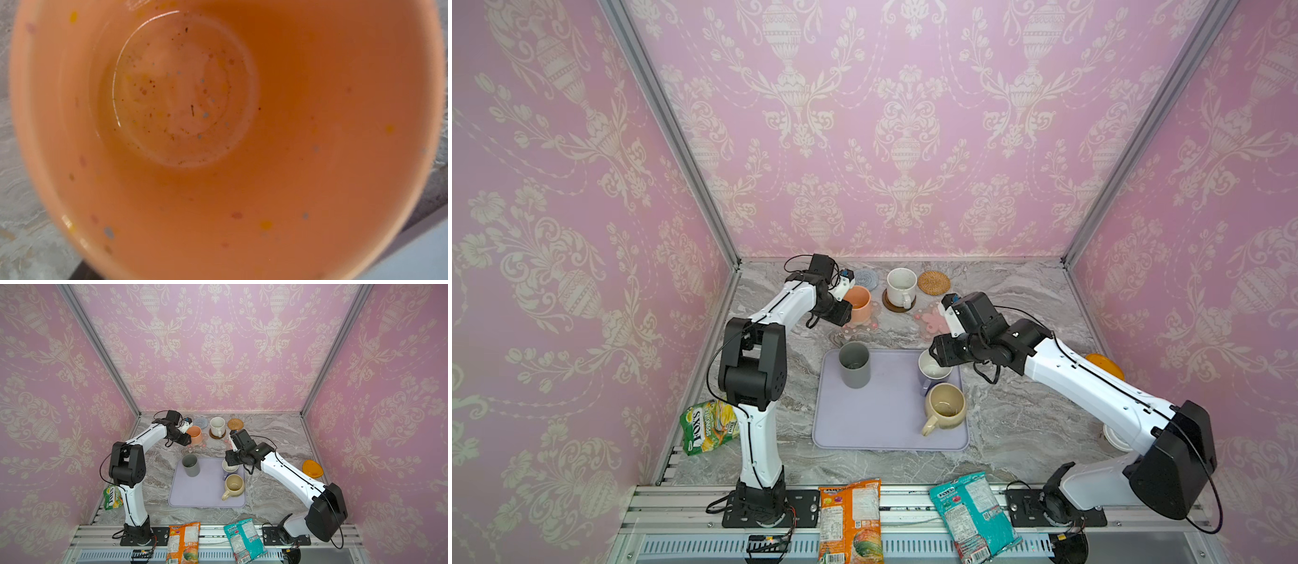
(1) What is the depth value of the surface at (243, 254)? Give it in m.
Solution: 0.075
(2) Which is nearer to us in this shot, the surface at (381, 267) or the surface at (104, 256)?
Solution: surface at (104, 256)
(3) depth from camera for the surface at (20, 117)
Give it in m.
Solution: 0.045
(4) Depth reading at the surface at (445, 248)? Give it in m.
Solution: 0.202
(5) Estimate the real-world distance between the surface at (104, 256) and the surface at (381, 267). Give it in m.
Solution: 0.182
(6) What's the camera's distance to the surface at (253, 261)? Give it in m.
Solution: 0.072
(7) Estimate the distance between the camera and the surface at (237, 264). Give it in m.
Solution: 0.072
